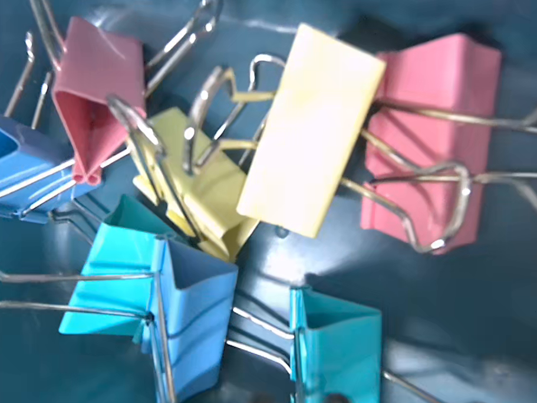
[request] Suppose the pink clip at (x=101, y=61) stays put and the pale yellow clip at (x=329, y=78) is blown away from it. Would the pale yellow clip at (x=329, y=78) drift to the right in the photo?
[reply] yes
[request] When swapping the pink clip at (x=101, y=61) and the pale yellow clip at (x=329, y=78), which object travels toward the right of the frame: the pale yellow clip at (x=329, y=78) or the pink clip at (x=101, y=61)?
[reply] the pink clip
